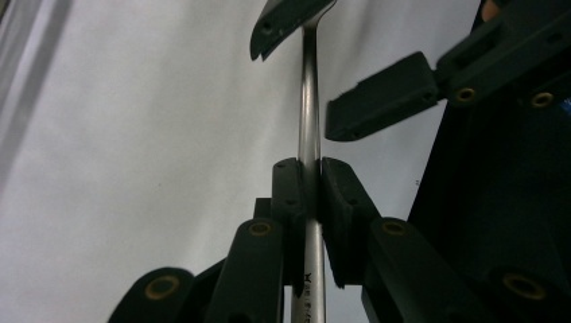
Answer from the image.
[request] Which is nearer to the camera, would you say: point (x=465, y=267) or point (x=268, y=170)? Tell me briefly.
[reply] Point (x=268, y=170), I think.
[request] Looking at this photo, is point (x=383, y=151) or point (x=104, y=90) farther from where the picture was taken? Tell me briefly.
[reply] Point (x=383, y=151), by depth.
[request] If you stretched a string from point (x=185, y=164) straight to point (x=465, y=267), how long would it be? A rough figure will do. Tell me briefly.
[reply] Somewhere around 21 centimetres.
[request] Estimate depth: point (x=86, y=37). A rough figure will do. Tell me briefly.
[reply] Maybe 15 centimetres.
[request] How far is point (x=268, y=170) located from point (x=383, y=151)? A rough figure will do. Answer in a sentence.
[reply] I get 7 centimetres.
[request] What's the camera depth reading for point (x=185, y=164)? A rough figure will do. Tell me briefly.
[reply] 16 centimetres or so.
